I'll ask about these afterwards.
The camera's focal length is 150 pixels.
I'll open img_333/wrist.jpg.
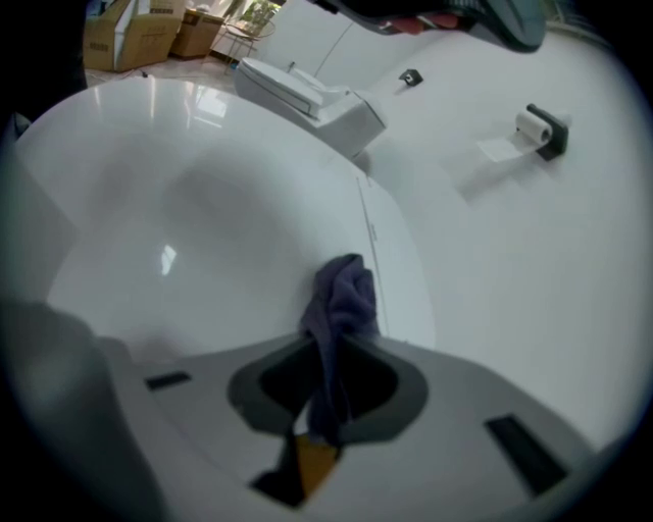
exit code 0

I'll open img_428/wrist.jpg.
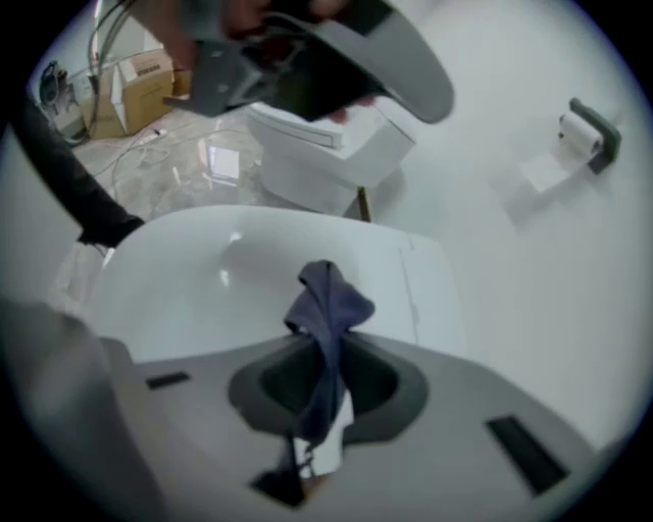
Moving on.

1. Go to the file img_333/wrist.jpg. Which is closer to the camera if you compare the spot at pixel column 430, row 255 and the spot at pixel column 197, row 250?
the spot at pixel column 197, row 250
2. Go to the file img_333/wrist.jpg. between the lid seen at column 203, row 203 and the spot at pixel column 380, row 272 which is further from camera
the spot at pixel column 380, row 272
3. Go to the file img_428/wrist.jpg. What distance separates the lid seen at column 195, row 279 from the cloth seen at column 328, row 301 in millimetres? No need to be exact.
157 millimetres
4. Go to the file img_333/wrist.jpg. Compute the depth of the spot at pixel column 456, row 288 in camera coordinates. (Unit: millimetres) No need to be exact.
331 millimetres
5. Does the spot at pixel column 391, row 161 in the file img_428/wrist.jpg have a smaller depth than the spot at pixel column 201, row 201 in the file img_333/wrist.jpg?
nope
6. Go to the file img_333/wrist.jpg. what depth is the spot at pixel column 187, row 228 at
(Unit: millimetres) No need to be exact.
82 millimetres
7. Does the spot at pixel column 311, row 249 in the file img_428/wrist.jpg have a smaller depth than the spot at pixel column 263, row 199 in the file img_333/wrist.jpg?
nope
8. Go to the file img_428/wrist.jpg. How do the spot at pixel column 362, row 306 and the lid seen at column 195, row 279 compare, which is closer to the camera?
the spot at pixel column 362, row 306
